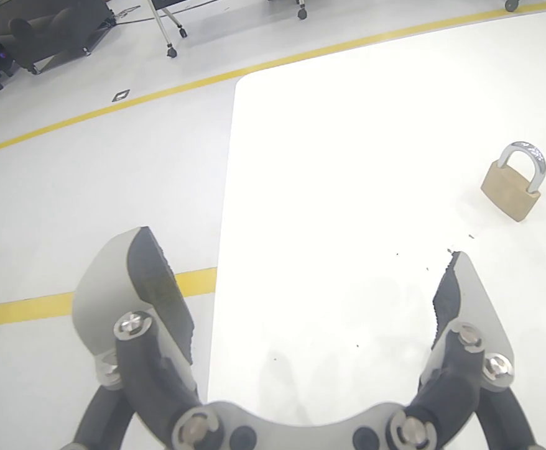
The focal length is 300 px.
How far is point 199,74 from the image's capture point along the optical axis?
2212mm

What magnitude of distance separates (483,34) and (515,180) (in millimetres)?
308

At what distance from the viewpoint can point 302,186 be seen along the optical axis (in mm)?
314

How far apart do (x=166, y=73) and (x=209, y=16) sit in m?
1.05

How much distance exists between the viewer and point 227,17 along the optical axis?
9.137ft

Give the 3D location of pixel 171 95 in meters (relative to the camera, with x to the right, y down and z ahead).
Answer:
(-0.690, -0.883, 2.130)

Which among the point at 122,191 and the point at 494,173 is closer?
the point at 494,173

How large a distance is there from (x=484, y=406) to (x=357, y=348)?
0.464 feet

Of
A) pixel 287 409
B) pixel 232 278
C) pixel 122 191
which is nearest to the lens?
pixel 287 409

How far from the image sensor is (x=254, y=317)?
24.7 centimetres

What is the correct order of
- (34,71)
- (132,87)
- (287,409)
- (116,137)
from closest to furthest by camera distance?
(287,409) → (116,137) → (132,87) → (34,71)

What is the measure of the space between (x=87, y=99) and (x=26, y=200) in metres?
1.07

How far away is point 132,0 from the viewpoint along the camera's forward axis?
4.28m

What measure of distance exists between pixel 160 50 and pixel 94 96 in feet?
2.30

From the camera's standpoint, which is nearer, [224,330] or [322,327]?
[322,327]

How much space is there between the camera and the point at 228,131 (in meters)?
1.68

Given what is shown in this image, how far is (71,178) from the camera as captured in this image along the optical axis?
1.84 metres

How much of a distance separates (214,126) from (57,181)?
99.3 cm

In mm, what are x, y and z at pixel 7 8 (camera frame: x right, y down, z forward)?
(-2578, -2097, 2952)

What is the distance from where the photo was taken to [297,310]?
23.9 cm

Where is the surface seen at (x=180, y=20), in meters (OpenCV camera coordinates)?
(-0.934, -2.049, 3.105)

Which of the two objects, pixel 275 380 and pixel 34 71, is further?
pixel 34 71

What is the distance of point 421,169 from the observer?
283mm
